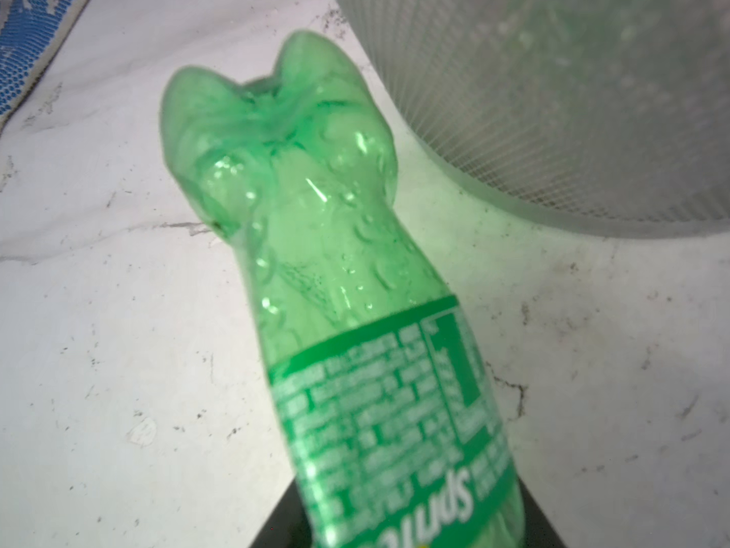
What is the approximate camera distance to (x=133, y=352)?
7.61 inches

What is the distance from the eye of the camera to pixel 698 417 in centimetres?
9.3

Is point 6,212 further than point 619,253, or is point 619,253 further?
point 6,212

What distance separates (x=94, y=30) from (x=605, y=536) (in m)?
0.422

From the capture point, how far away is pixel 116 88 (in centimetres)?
25.9

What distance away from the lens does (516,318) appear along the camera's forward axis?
0.120 m

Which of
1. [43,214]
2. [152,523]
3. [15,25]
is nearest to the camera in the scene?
[152,523]

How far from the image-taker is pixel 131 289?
0.673 feet

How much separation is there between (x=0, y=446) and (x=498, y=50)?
12.08 inches

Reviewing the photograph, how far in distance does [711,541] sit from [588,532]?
3.2 centimetres

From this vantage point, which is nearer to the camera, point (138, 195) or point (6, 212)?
point (138, 195)

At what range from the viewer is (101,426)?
0.191 metres

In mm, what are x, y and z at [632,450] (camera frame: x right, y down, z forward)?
(83, 51, 98)

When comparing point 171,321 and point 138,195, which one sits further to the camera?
point 138,195

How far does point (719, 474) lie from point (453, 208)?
115 mm

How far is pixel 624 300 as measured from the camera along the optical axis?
0.107 meters

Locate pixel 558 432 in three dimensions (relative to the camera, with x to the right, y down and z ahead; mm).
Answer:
(64, 49, 107)

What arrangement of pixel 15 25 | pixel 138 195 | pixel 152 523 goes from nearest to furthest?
pixel 152 523 < pixel 138 195 < pixel 15 25

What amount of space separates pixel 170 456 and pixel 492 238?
17.1 centimetres

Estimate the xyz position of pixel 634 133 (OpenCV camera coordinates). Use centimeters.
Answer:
(5.3, -2.6, 6.2)

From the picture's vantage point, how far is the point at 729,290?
95 mm

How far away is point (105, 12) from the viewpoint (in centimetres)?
28.9

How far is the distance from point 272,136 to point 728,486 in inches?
5.94
